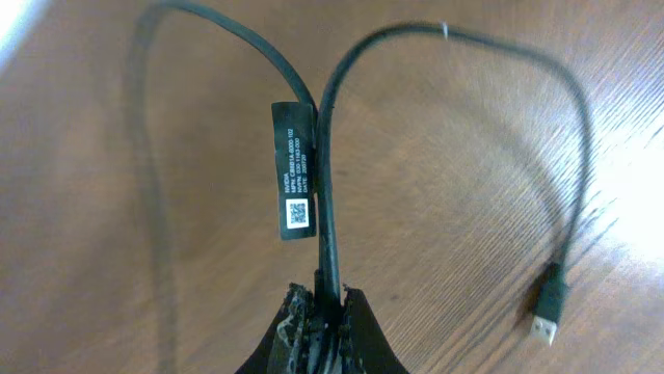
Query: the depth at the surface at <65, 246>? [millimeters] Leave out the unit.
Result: 228
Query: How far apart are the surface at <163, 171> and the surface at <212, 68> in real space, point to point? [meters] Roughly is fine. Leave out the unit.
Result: 0.07
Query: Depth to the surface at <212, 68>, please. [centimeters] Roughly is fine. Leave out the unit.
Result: 22
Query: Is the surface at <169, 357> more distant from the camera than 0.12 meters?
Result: Yes.
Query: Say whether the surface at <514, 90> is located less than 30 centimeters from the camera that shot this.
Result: Yes.
